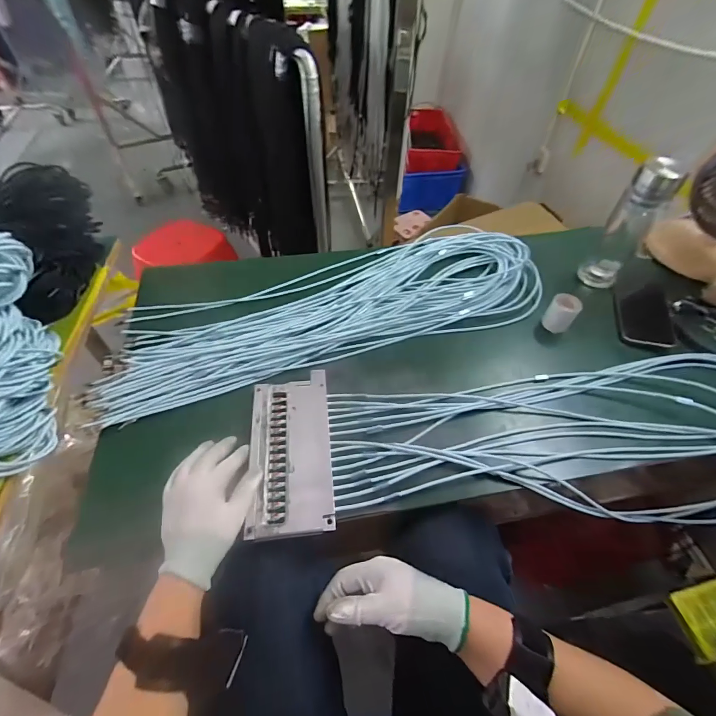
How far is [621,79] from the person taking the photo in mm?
1110

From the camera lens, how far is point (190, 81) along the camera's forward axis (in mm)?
1182

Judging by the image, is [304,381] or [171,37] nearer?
[304,381]

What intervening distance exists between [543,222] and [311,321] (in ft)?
3.66

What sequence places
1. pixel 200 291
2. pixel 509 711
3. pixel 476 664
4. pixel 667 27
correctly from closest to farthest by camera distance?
pixel 509 711
pixel 476 664
pixel 200 291
pixel 667 27

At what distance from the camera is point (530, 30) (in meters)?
1.55

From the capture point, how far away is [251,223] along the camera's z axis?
146.8cm

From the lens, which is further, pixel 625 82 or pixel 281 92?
pixel 625 82

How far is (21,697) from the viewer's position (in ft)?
1.80

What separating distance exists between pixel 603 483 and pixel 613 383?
2.672 ft

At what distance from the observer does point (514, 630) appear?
336 mm

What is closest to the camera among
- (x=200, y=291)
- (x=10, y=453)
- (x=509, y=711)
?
(x=509, y=711)

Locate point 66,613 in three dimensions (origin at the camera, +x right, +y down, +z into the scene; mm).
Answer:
(-511, 447, 643)

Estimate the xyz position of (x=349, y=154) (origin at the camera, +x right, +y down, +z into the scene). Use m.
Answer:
(-0.033, -0.796, 1.434)

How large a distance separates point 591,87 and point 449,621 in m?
1.71

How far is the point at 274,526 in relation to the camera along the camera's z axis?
1.332 feet

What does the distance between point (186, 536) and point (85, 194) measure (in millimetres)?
642

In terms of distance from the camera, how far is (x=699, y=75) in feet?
2.72

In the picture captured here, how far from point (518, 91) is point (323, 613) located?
2.12 m

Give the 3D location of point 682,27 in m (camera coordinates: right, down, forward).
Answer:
(0.837, -0.852, 0.945)

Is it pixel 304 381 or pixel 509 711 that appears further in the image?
pixel 304 381

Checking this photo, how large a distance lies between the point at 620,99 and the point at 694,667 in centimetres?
138.6

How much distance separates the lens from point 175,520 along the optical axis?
0.39 m
